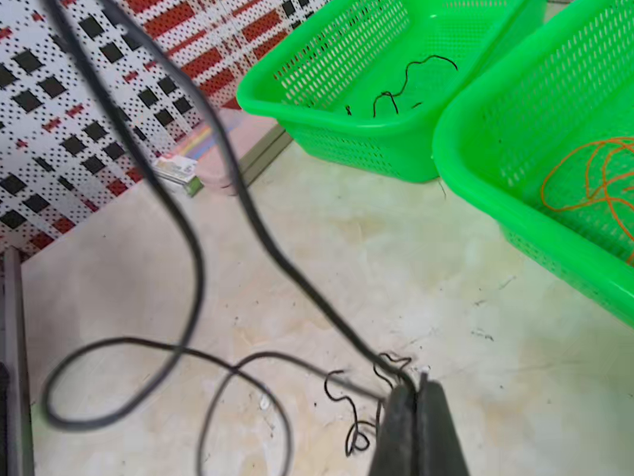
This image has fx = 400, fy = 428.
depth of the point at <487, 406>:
23.5 cm
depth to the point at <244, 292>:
39.3 cm
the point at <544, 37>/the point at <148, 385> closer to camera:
the point at <544, 37>
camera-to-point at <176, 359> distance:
37.2 cm
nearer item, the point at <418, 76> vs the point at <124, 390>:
the point at <124, 390>
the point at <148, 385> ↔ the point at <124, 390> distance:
2.4 cm
